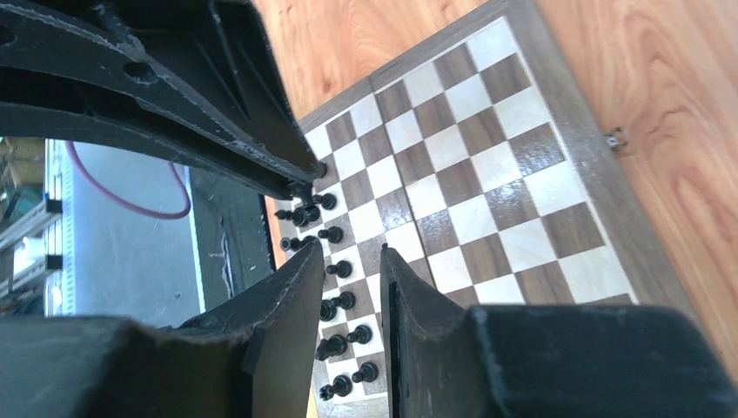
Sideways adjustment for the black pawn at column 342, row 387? 13mm to the left to line up with the black pawn at column 342, row 387.
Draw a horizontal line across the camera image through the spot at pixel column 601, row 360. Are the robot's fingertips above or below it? The robot's fingertips appear above the spot at pixel column 601, row 360 in the camera image.
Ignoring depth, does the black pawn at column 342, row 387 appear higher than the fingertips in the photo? No.
